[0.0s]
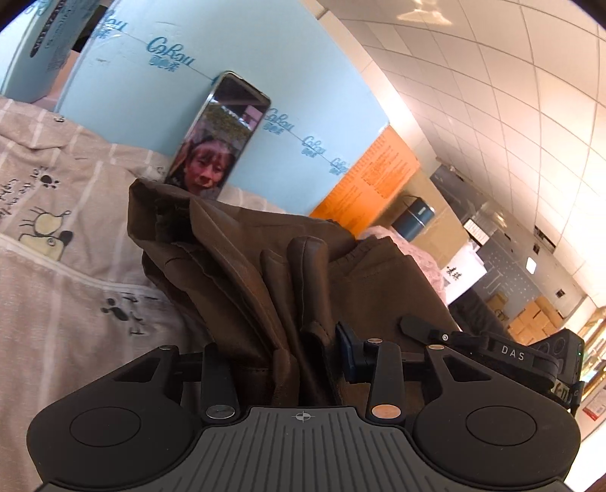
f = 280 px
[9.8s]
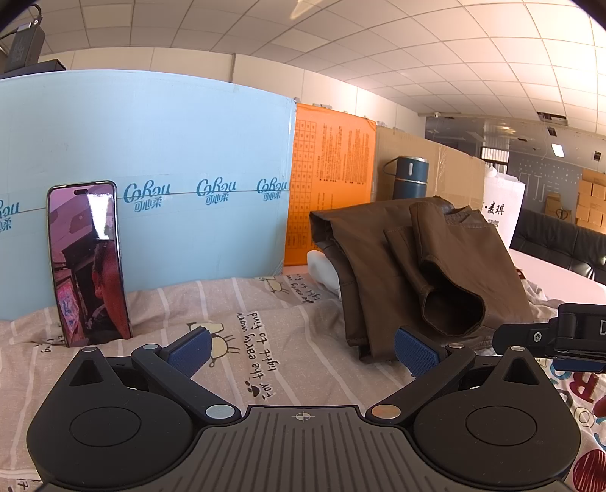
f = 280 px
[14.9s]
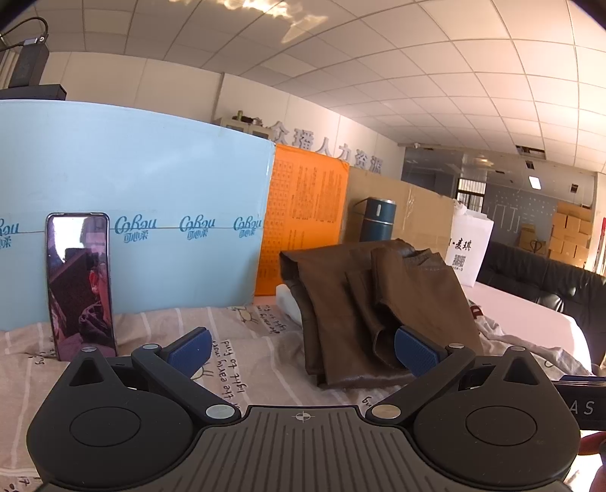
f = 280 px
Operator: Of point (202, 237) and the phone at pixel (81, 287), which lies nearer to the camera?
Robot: the phone at pixel (81, 287)
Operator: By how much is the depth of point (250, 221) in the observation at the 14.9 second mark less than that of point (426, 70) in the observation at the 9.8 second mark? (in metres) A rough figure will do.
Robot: 2.68 metres
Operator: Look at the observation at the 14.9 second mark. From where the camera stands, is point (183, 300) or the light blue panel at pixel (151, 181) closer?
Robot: the light blue panel at pixel (151, 181)
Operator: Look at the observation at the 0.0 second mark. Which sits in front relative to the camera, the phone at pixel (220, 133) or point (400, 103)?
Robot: the phone at pixel (220, 133)
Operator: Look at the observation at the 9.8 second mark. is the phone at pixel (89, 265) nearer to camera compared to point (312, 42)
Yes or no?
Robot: yes
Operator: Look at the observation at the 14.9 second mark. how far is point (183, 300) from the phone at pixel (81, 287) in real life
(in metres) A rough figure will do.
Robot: 0.15 metres
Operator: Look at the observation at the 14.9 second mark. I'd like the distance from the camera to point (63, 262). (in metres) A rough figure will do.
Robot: 0.21 metres
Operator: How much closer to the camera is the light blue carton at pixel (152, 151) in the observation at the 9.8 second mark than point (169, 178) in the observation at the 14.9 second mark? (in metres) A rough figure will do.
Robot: 0.05 metres
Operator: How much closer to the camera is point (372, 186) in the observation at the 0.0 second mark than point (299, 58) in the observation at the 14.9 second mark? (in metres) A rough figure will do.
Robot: 2.21 metres
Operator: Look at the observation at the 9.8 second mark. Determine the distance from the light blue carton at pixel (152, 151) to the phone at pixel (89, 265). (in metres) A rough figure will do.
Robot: 0.13 metres
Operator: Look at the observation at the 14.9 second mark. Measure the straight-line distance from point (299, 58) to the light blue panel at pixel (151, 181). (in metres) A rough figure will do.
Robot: 3.49 metres
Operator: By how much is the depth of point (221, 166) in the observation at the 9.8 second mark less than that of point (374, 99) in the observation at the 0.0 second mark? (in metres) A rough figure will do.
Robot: 0.09 metres
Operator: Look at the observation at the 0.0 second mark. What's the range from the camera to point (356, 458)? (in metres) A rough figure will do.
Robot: 0.05 metres
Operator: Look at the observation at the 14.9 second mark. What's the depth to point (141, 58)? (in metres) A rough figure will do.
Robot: 2.63 metres
